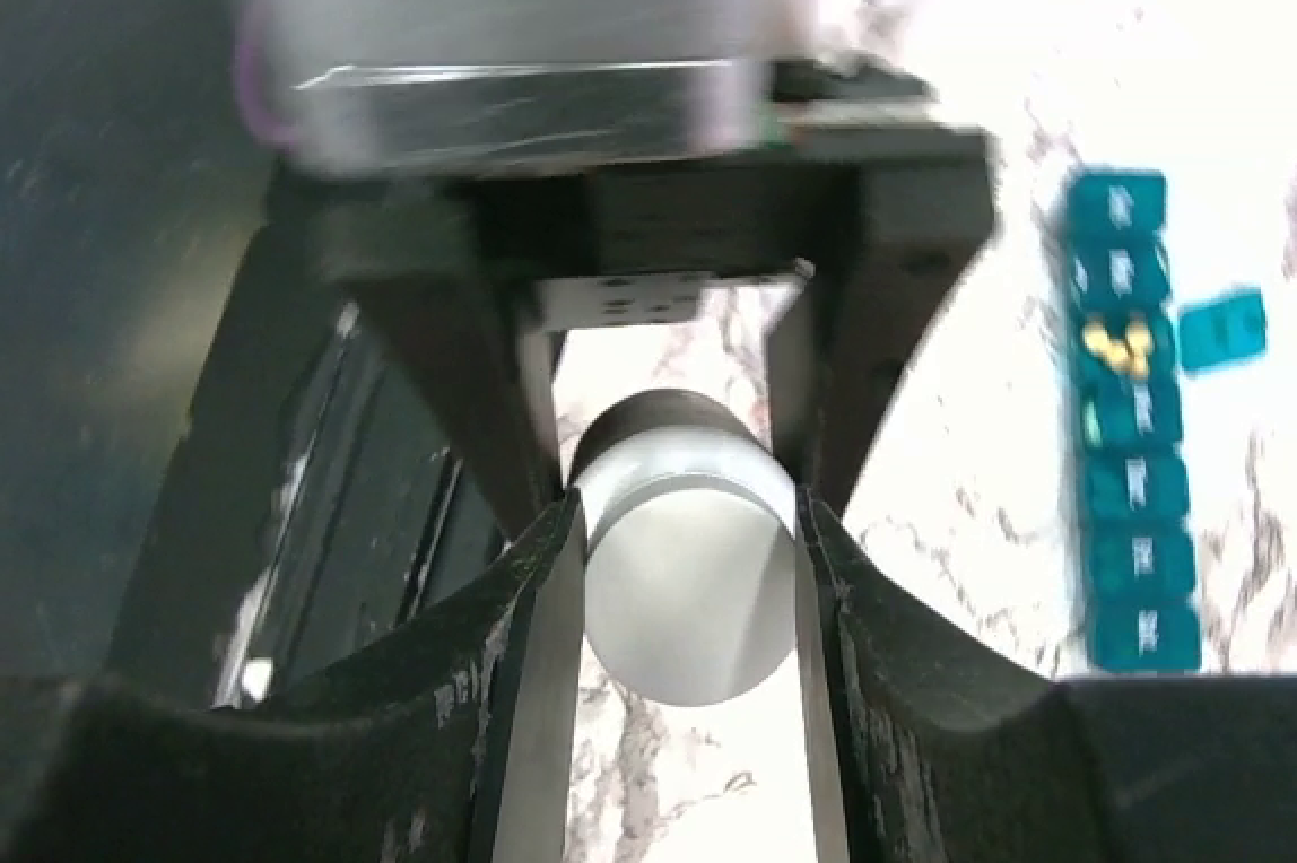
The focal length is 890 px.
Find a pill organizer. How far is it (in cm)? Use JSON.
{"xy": [1137, 550], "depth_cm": 33.9}
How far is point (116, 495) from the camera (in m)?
0.398
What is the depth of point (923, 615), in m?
0.094
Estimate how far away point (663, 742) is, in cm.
36.5
